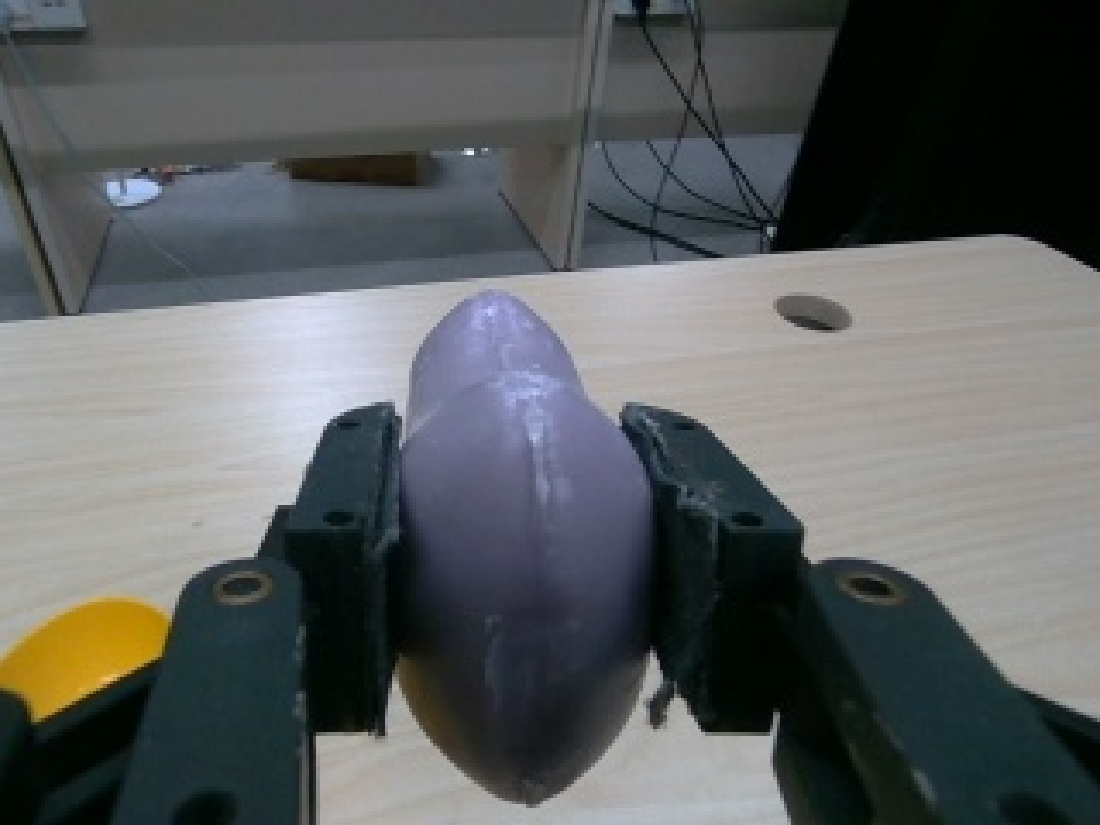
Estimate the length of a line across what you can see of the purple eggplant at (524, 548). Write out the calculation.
Physical size ≈ 2.7 cm
Edge pixels: (408, 543), (652, 554)
Size in the image = √((652 − 408)² + (554 − 543)²) = 244 px
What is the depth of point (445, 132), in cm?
160.8
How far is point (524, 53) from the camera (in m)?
1.554
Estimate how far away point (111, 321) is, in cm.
45.2
